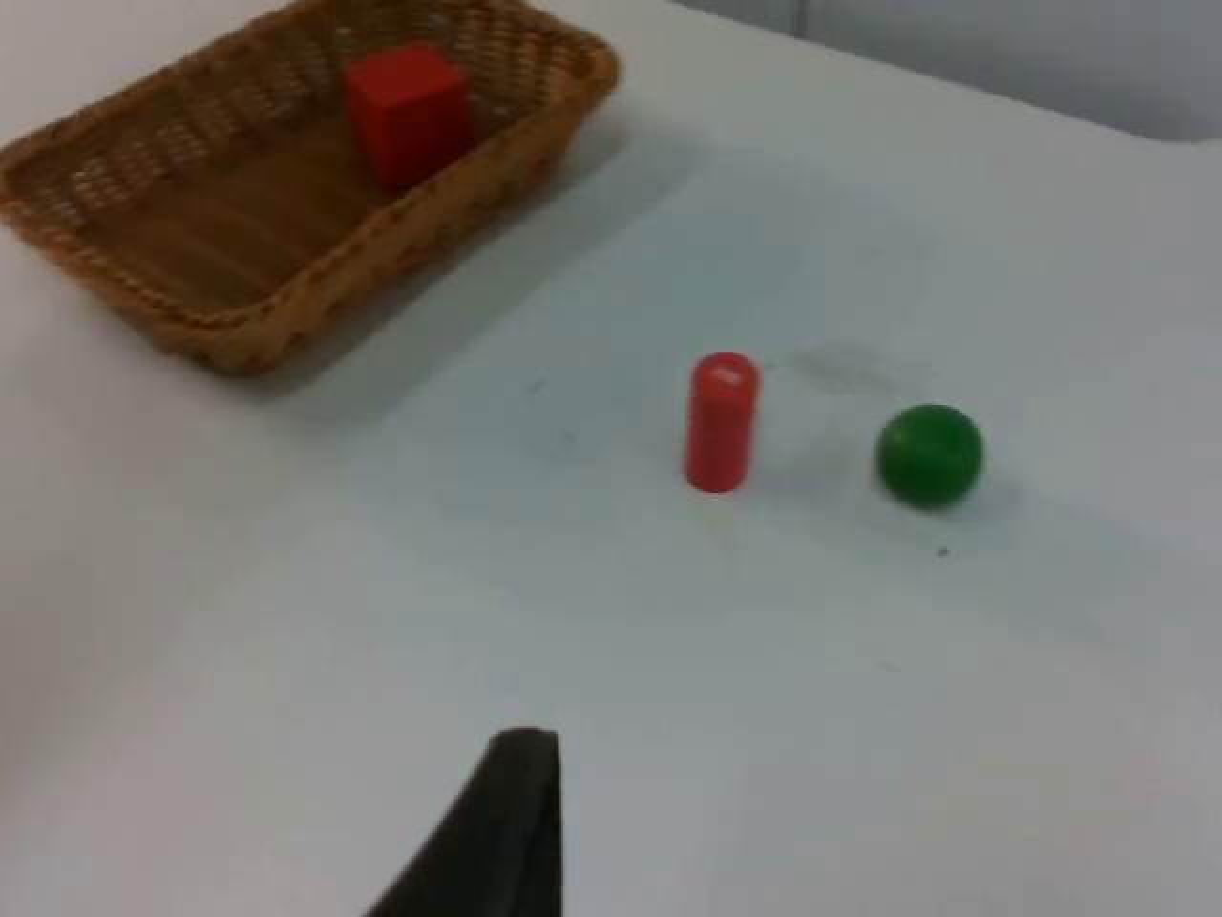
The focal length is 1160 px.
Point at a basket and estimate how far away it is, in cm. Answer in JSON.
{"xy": [230, 344], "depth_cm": 49.8}
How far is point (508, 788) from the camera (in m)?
0.097
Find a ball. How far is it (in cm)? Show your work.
Pixel: (928, 457)
Opposite edges: (875, 458), (982, 458)
Size in pixels = 982 − 875 = 107 px
Actual size ≈ 4.3 cm
Depth = focal length × actual size ÷ size in pixels = 1160 × 4.3 ÷ 107 = 46.6 cm
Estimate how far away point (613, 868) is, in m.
0.398
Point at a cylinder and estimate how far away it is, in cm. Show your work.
Pixel: (720, 423)
Opposite edges: (688, 418), (752, 426)
Size in pixels = √((752 − 688)² + (426 − 418)²) = 64 px
Actual size ≈ 2.7 cm
Depth = focal length × actual size ÷ size in pixels = 1160 × 2.7 ÷ 64 = 48.9 cm
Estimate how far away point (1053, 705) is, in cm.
43.9
